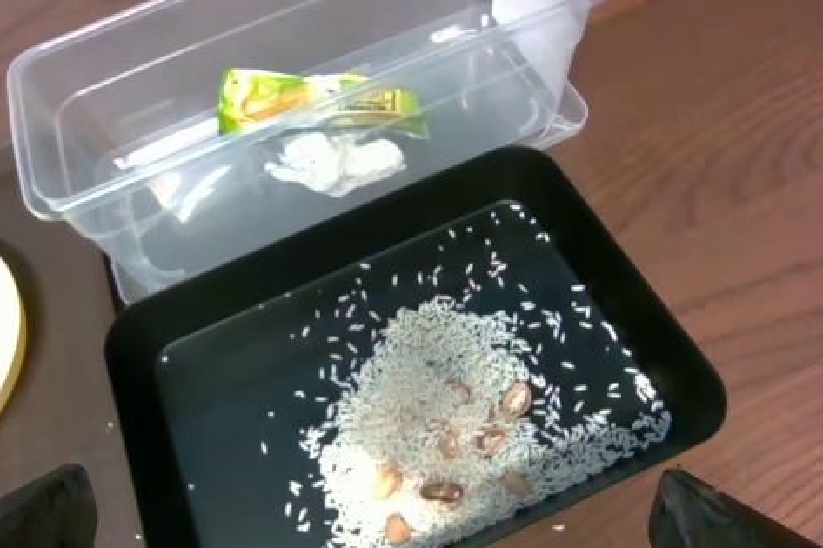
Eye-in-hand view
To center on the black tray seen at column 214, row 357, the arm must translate left.
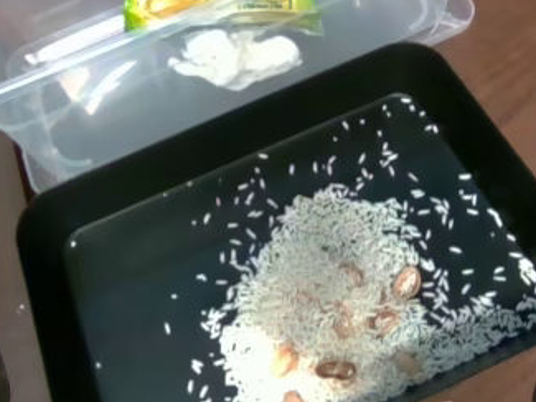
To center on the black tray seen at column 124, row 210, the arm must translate left.
